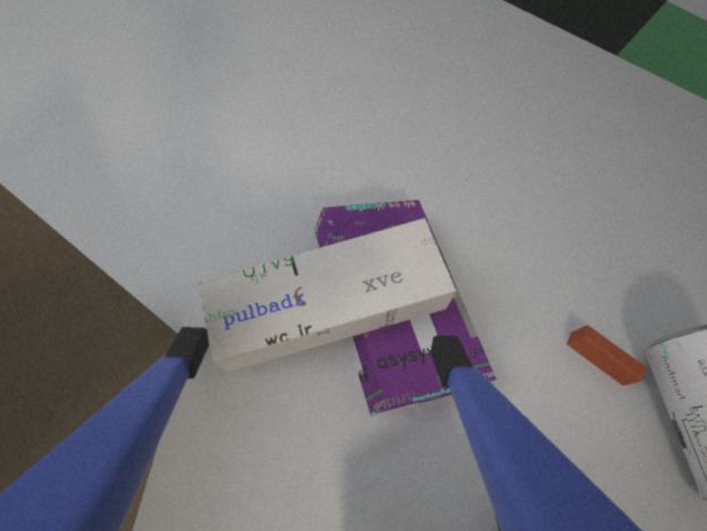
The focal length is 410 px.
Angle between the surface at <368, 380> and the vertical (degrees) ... 0
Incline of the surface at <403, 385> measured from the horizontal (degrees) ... 0
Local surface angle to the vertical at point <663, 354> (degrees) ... 10
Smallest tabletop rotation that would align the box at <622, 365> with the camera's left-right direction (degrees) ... 33
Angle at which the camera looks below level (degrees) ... 55
